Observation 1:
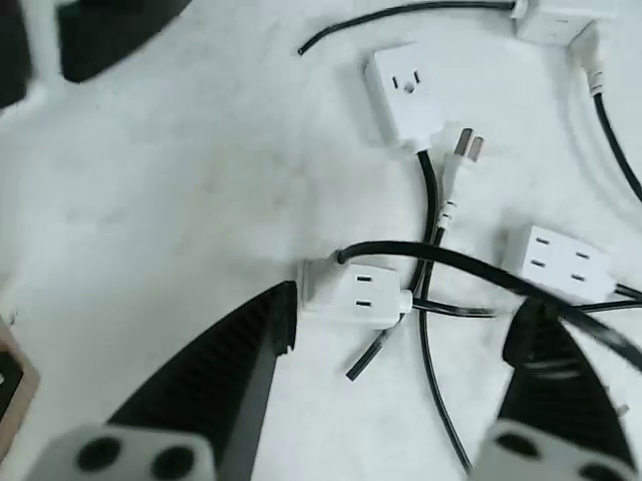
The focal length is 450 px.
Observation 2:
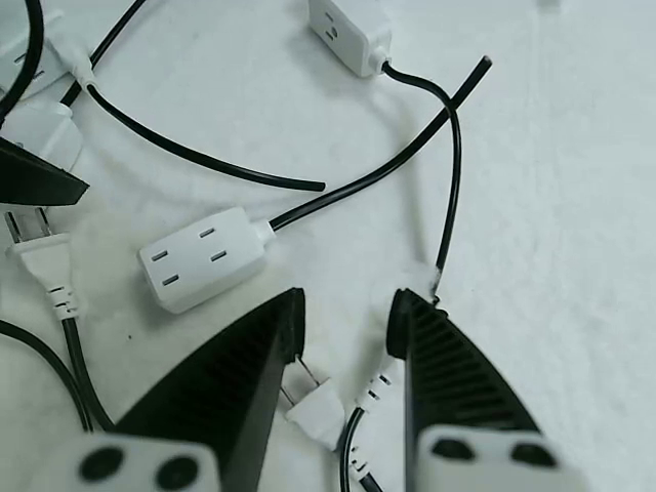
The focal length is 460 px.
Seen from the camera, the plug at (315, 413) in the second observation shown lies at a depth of 0.179 metres.
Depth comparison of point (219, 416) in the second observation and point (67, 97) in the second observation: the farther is point (67, 97) in the second observation.
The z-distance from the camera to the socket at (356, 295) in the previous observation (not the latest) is 0.217 metres.
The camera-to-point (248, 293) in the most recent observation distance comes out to 0.207 metres.
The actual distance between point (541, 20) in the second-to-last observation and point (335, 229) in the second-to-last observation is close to 0.160 metres.
